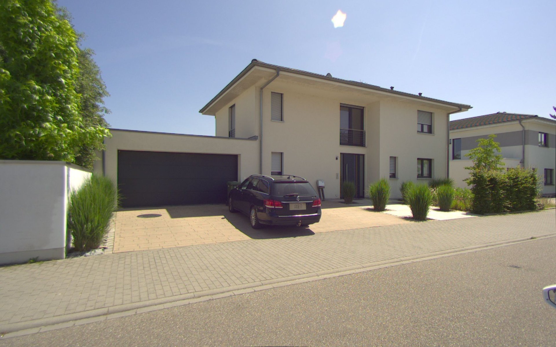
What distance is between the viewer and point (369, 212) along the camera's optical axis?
11.4m

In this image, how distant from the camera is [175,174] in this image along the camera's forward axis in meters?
12.3

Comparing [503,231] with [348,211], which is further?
[348,211]

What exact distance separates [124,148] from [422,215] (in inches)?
460

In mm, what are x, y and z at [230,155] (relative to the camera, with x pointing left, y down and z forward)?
(2363, -915, 13481)

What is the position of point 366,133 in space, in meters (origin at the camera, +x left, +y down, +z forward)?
(-5.09, -2.40, 16.76)

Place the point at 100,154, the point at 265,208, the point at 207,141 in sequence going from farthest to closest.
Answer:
the point at 207,141, the point at 100,154, the point at 265,208

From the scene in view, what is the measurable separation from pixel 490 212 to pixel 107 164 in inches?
623

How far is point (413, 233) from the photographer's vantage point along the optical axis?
314 inches

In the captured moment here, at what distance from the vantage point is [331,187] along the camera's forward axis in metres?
15.8

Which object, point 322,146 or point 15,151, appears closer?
point 15,151

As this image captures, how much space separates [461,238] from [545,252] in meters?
1.63

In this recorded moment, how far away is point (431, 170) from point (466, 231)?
11.0 meters

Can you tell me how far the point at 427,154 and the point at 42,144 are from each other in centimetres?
1878

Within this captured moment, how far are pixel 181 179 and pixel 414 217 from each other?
9.60 meters

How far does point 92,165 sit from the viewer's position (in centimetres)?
1051

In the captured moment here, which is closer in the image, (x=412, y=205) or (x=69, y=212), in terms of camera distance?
(x=69, y=212)

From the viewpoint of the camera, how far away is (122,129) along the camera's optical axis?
35.9 ft

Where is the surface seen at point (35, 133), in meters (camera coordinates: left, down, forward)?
(4.58, -0.77, 5.35)

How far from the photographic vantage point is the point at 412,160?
17.4 metres

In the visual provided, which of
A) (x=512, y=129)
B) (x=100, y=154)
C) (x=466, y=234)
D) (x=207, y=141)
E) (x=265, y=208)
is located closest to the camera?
(x=265, y=208)

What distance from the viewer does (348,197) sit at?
563 inches

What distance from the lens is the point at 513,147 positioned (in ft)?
81.5
